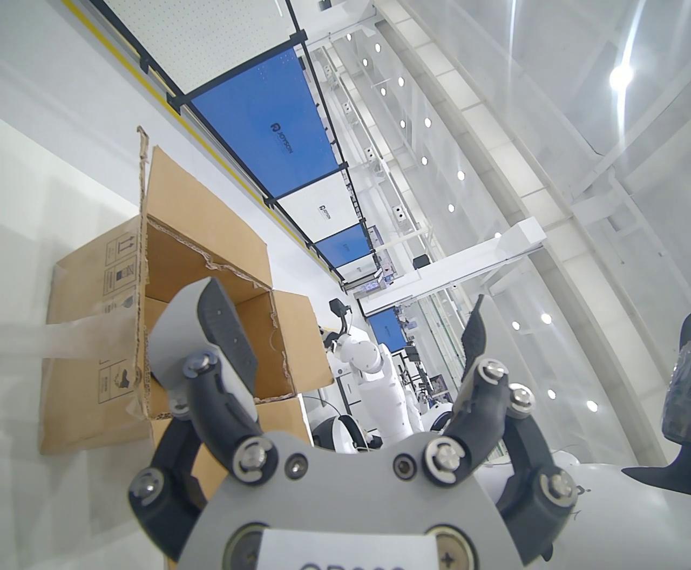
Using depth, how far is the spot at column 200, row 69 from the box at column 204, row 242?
227.5 cm
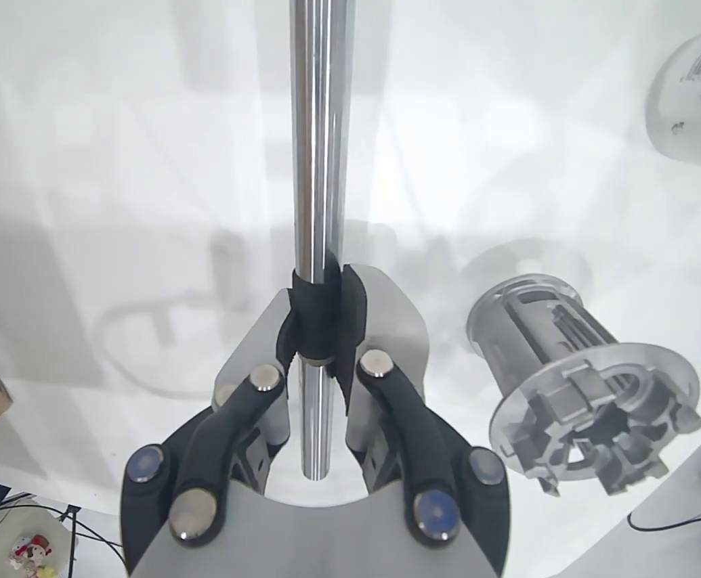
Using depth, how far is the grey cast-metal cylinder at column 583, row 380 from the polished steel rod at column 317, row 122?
9.7 cm
